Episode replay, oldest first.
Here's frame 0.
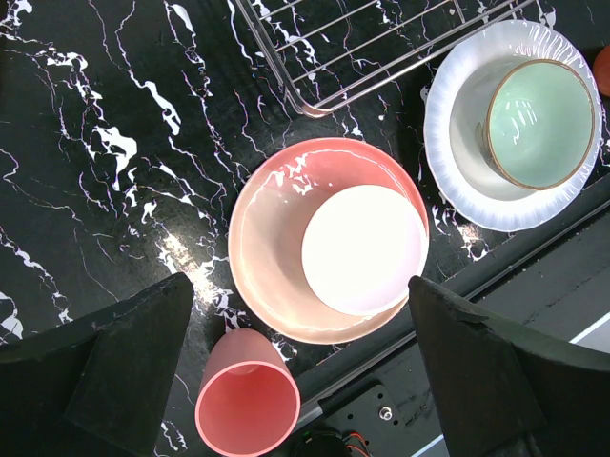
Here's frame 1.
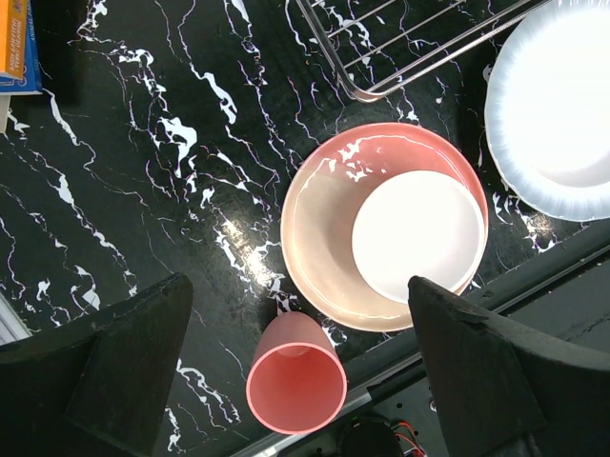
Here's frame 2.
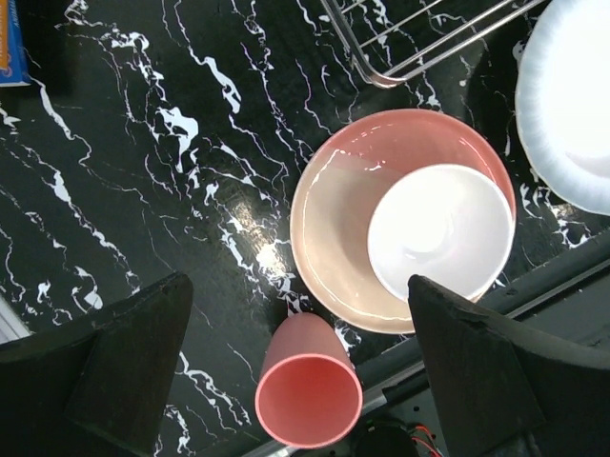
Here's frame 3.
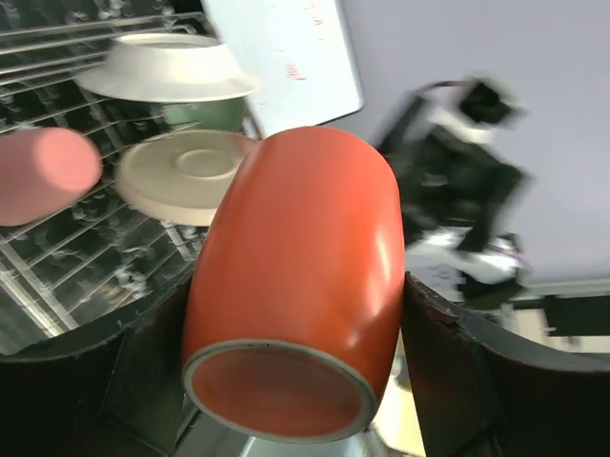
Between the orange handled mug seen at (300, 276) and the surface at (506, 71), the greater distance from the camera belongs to the surface at (506, 71).
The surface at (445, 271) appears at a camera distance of 0.64 m.
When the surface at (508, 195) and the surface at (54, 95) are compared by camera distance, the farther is the surface at (54, 95).
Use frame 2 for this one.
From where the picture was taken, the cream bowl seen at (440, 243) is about 0.35 m away.
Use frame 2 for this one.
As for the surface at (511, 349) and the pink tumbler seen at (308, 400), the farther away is the pink tumbler seen at (308, 400).
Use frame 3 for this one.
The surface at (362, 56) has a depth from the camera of 0.83 m.
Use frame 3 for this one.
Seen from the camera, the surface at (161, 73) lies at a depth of 0.38 m.
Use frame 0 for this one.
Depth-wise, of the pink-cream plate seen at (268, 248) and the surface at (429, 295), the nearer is the surface at (429, 295).
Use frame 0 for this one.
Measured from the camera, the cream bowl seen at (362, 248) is 0.34 m away.
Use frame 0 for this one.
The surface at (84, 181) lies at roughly 0.33 m from the camera.
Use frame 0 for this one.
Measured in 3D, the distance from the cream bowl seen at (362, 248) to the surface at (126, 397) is 0.26 m.
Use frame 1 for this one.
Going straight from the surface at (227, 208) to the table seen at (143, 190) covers 0.08 m.
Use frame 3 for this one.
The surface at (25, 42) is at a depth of 0.41 m.
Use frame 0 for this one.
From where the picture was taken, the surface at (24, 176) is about 0.32 m away.
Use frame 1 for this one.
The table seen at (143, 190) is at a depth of 0.36 m.
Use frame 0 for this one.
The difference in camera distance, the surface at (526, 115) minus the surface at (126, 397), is 0.29 m.
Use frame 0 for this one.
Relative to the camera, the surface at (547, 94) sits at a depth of 0.37 m.
